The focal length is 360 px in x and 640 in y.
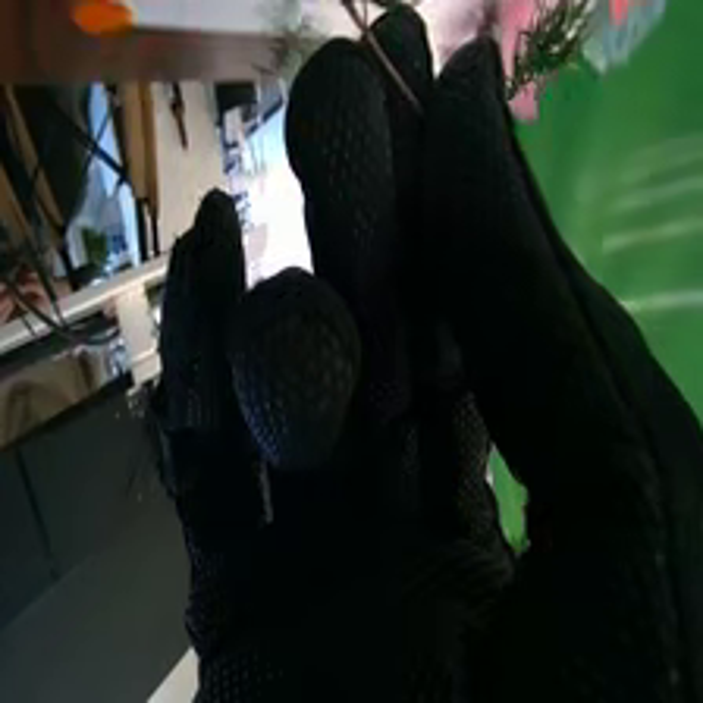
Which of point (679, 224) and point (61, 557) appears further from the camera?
point (679, 224)

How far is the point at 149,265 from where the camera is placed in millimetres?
595

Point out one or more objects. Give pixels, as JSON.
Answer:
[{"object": "stem", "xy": [378, 51]}]

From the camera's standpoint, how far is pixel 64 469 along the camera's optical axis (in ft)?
2.177

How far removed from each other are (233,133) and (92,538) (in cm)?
160.8

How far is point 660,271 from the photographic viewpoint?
1.034 meters

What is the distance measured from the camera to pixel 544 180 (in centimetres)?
116.0

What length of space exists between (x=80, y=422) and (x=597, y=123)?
139.3 centimetres

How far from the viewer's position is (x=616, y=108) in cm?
102.3

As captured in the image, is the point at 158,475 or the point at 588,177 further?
the point at 588,177

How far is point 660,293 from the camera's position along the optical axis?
104.4 cm

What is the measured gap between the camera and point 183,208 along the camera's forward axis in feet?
6.237

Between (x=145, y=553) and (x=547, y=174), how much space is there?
1278 millimetres

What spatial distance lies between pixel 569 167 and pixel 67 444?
137.4cm

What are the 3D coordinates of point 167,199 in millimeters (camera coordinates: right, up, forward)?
(-979, 441, 1846)

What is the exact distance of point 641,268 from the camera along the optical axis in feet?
3.470

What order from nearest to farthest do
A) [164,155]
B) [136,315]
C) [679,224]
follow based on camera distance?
1. [136,315]
2. [679,224]
3. [164,155]

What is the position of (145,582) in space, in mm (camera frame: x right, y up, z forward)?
(-438, -275, 737)
